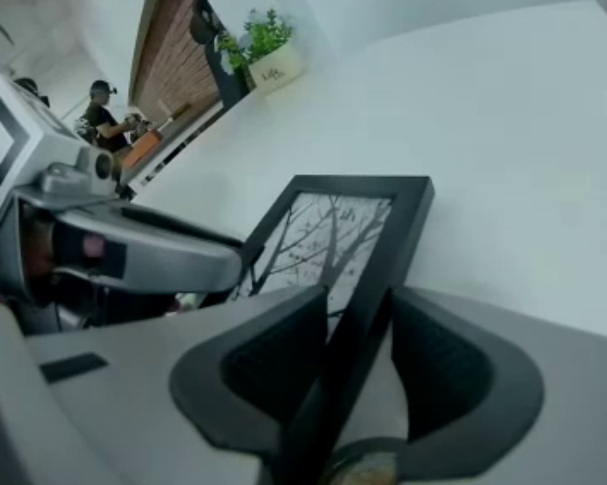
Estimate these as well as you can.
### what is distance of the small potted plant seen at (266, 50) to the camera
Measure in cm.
44.7cm

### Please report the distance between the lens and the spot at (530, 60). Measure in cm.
13.7cm

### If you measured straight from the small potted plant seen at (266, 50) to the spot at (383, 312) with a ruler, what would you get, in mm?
546mm

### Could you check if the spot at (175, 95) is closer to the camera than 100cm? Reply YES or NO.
NO

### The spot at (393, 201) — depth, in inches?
5.3in

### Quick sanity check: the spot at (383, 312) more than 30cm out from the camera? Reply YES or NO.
NO

